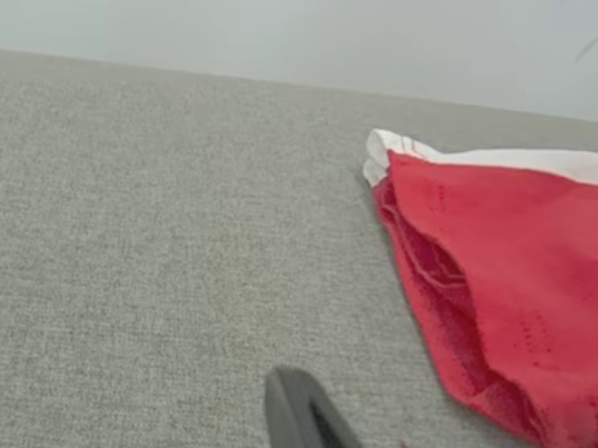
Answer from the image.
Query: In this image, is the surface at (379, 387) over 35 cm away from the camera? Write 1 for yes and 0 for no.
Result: 0
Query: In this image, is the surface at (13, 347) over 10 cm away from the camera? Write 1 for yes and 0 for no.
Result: 1
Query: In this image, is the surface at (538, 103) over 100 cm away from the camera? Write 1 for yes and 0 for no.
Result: 0
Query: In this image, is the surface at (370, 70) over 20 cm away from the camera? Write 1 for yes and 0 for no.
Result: 1
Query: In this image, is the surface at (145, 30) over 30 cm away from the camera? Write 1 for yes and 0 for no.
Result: 1
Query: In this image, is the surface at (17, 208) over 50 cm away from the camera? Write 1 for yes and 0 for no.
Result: 0
